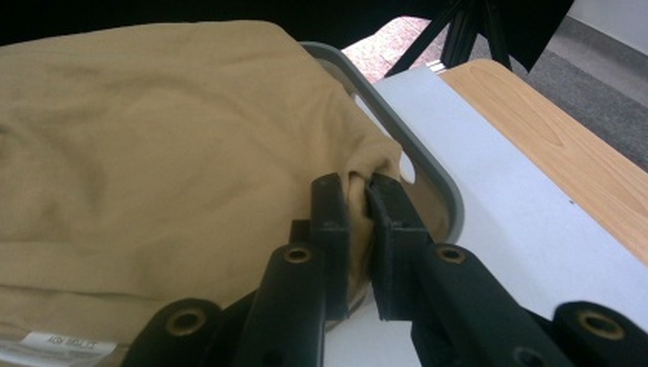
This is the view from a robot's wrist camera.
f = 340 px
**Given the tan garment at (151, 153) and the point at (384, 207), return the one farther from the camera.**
the tan garment at (151, 153)

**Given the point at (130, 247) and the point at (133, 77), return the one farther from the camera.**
the point at (133, 77)

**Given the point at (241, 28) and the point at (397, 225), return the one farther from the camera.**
the point at (241, 28)

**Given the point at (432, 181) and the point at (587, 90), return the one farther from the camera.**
the point at (587, 90)

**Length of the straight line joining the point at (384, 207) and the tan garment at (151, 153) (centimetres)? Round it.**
14 centimeters

